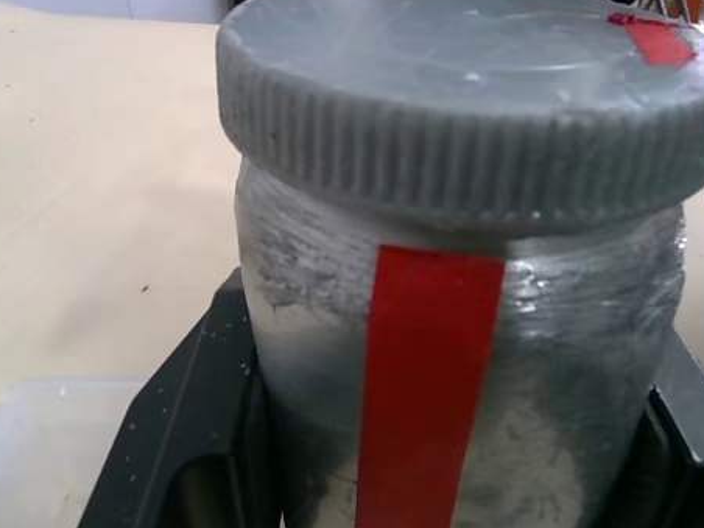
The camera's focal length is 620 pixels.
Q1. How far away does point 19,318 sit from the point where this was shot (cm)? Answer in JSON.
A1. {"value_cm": 30.0}

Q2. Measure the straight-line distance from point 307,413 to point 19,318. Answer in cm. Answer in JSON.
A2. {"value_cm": 28.4}

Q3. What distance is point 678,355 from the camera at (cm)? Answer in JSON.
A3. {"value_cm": 6.9}

